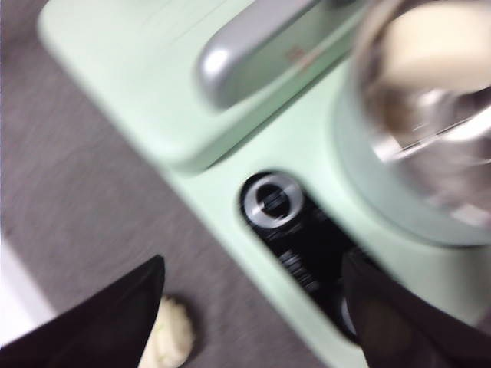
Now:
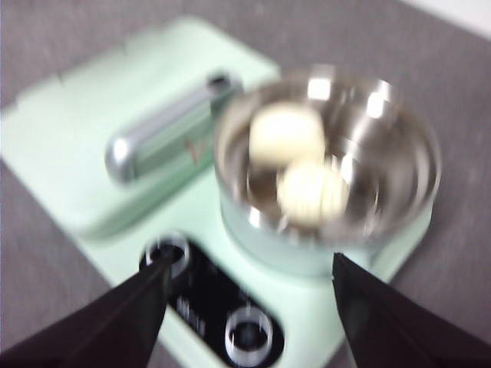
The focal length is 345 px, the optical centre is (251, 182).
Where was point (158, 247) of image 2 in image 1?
[263, 189]
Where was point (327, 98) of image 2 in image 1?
out of view
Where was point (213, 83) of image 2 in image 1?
out of view
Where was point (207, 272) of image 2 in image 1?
[312, 219]
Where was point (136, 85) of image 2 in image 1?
out of view
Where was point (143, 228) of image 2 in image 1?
[238, 156]
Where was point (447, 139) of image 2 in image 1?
out of view
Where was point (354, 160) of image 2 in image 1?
out of view
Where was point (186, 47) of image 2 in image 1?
out of view
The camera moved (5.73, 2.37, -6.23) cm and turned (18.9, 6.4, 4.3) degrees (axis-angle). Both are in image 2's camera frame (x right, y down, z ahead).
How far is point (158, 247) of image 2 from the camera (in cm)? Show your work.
Match in image 1: (263, 189)
Lens distortion: small
With the camera's turn undone = (263, 189) rotated by (-18.9, -6.4, -4.3) degrees = (229, 309)
Parallax in x = 229 − 158 = 71 px
Pixels from centre = 229 − 251 = -22 px
Depth = (focal length × move right − pixels from centre × move ahead) / parallax = (345 × 5.73 − (-22) × (-6.23)) / 71 = (1976.85 − 137.06) / 71 = 1839.79 / 71 = 25.9 cm
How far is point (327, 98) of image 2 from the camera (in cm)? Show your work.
Match in image 1: out of view, so can't triangulate
Depth by eye ≈ 28.7 cm
